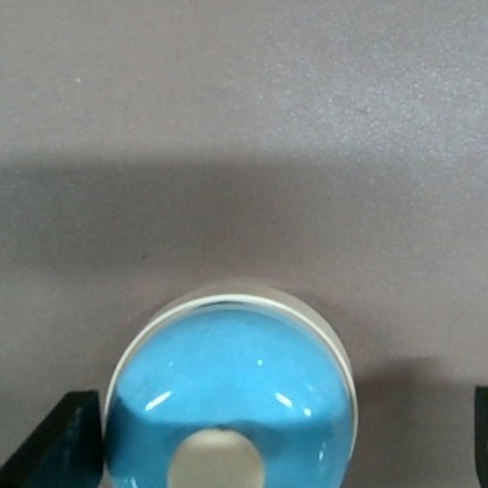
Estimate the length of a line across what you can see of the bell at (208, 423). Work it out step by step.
True span: about 5.6 cm
Edges: (107, 423), (356, 423)
Span in pixels = 356 - 107 = 249 px
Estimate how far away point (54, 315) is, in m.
0.17
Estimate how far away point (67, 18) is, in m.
0.17
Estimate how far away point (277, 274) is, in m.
0.17
